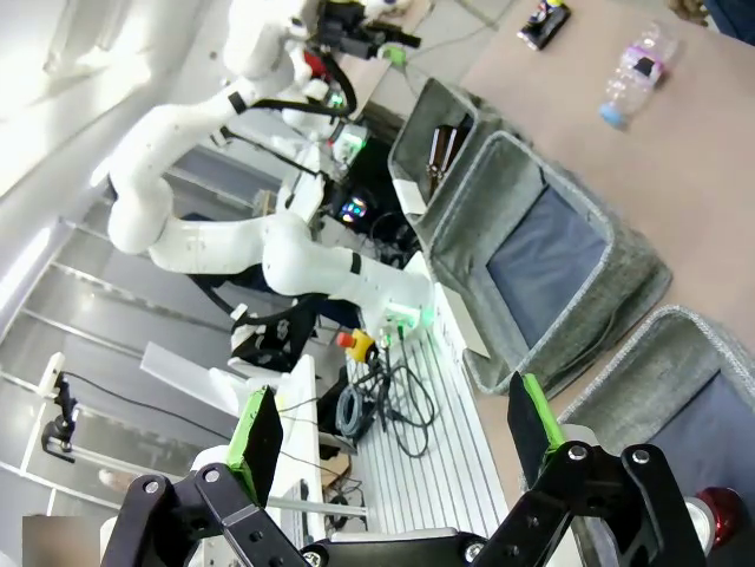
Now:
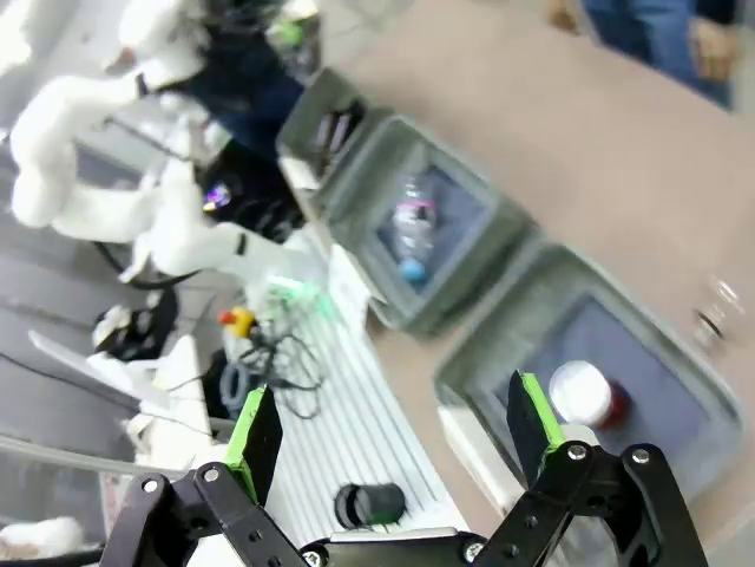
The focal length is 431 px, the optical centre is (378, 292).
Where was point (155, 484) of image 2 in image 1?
on the gripper
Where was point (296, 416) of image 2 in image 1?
[405, 453]
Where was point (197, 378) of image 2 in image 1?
[312, 400]
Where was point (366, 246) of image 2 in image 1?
[475, 281]
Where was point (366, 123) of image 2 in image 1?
[470, 140]
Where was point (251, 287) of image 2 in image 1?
[367, 313]
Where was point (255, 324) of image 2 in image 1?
[374, 349]
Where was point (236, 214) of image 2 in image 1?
[372, 227]
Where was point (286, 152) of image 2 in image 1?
[397, 172]
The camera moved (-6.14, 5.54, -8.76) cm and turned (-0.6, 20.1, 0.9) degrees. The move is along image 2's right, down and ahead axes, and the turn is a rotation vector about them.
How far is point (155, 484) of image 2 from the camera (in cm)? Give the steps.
Match in image 1: it moves with the camera, so can't triangulate
Depth by eye ≈ 10.0 cm
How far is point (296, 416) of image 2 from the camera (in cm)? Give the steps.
Match in image 1: (405, 453)
Lens distortion: too large to triangulate
Depth by eye ≈ 94.9 cm
